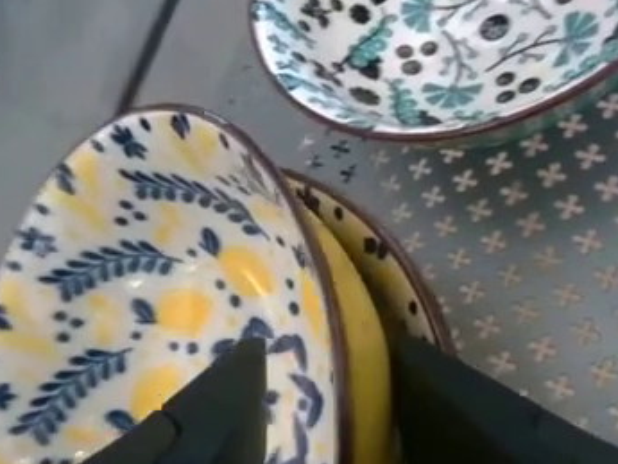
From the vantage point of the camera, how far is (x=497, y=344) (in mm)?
297

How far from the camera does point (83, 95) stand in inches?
80.08

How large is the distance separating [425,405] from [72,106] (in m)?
2.190

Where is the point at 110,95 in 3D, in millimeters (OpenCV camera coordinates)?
(-675, -459, 1959)

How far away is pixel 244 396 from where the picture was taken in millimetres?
79

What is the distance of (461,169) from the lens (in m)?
0.334

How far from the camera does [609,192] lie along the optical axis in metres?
0.293

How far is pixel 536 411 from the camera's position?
2.92 inches

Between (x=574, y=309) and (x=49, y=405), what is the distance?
0.785 feet

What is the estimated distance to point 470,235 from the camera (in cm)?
32.1

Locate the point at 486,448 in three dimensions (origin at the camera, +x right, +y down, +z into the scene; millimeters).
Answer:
(21, 26, 69)

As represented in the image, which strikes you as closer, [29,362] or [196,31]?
[29,362]

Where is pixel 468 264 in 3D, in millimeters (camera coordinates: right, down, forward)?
(85, 18, 317)

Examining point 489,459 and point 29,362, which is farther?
point 29,362

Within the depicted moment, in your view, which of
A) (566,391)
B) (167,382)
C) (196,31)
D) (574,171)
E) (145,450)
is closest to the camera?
(145,450)

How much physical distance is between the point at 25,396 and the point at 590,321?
24.5 centimetres

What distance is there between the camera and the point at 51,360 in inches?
6.36

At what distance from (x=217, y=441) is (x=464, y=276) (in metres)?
0.268

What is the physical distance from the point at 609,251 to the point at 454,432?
0.242m

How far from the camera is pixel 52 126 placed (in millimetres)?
2074

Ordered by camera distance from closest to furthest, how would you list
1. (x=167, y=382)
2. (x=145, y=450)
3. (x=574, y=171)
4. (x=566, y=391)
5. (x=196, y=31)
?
(x=145, y=450) < (x=167, y=382) < (x=566, y=391) < (x=574, y=171) < (x=196, y=31)

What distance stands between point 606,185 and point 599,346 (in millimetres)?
80

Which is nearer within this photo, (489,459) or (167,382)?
(489,459)
